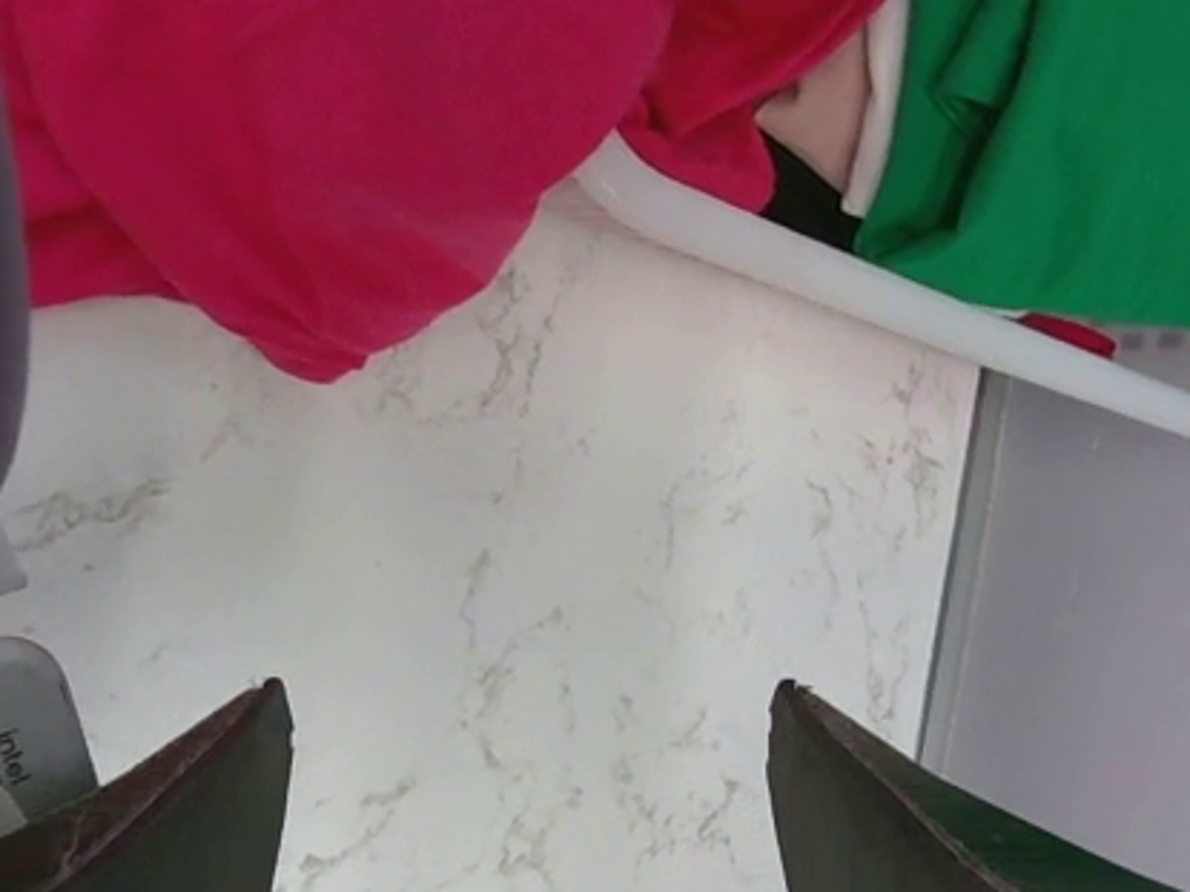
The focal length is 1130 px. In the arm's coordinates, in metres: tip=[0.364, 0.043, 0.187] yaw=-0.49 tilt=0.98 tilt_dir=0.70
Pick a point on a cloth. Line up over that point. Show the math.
Cloth: at (1179, 81)
Where the gripper would land: (211, 644)
Offset right in the picture: about 0.219 m
Offset up in the picture: about 0.148 m
Picture right, in the arm's axes = (cos(yaw), sin(yaw)) = (cos(-0.49), sin(-0.49)) = (0.882, -0.471)
Picture up, in the arm's axes = (-sin(yaw), cos(yaw)) = (0.471, 0.882)
Move = offset right * picture right + offset up * picture up = 0.219 * (0.882, -0.471) + 0.148 * (0.471, 0.882) = (0.263, 0.027) m
New position = tip + move = (0.364, 0.043) + (0.263, 0.027) = (0.627, 0.070) m
Length of the move = sqrt(0.263^2 + 0.027^2) = 0.264 m
Lined up already (within 0.02 m)? 0.264 >= 0.02, so no
